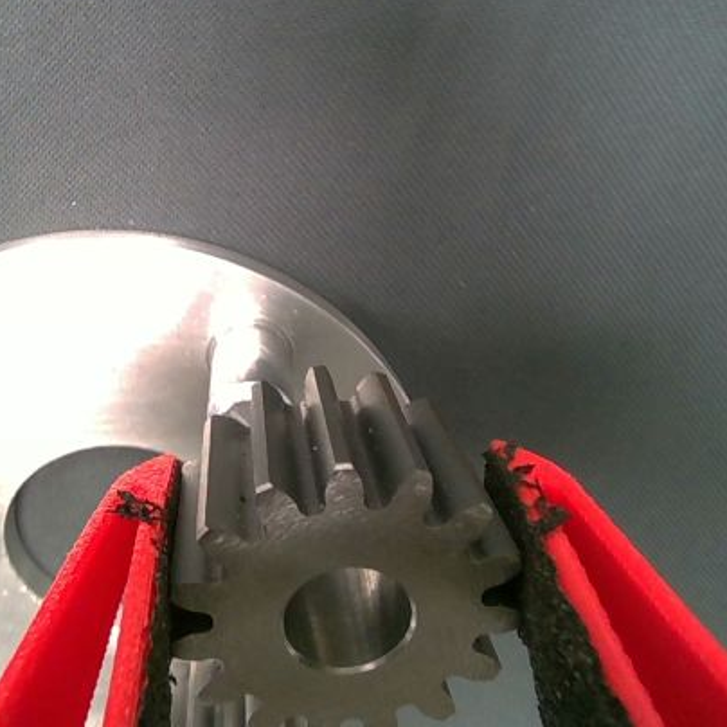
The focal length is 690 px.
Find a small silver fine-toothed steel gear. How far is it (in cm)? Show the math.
Pixel: (342, 538)
Opposite edges: (177, 547), (513, 547)
Size in the image = 513 - 177 = 336 px
True size ~ 3.8 cm
Distance = focal length * true size / size in the image = 690 * 3.8 / 336 = 7.8 cm
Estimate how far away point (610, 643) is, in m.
0.06
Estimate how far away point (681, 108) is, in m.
0.13
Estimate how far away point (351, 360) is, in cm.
13.9
